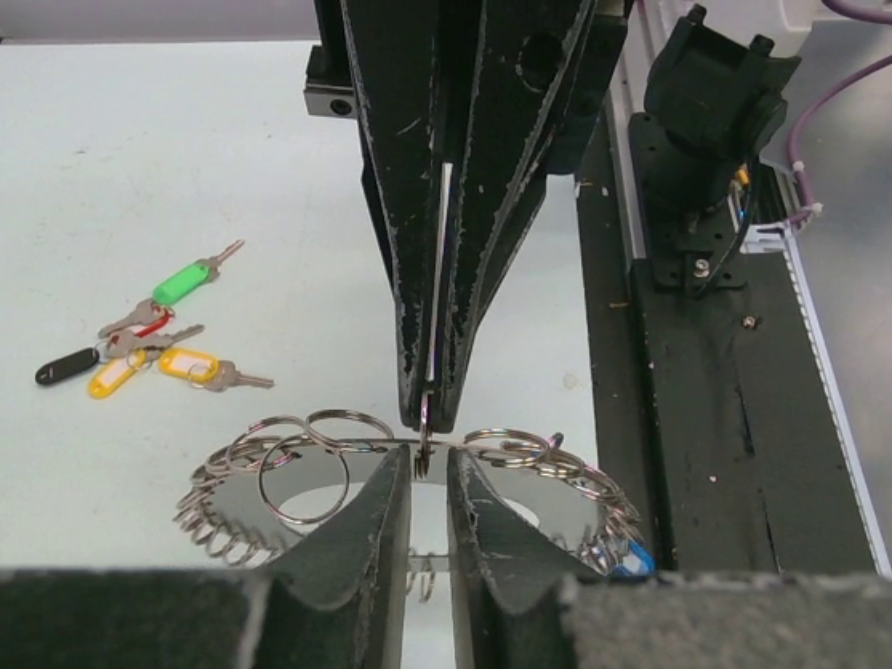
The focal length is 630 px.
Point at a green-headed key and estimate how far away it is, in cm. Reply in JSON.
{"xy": [200, 272], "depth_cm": 50.7}
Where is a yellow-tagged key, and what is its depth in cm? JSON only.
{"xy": [194, 367], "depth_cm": 46.6}
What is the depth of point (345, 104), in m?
0.179
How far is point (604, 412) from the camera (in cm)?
44.0
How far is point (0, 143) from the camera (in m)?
0.612
